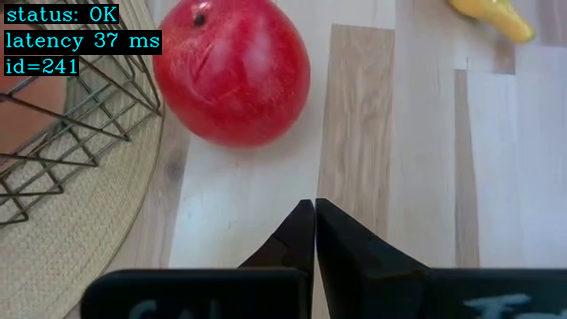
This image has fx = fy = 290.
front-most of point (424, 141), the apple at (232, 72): The apple at (232, 72).
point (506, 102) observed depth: 19.8 centimeters.
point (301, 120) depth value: 19.5 centimeters.
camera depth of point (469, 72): 20.3 centimeters.
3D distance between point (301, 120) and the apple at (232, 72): 7.4 centimeters.
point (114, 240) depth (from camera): 17.8 centimeters.
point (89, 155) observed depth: 18.6 centimeters.
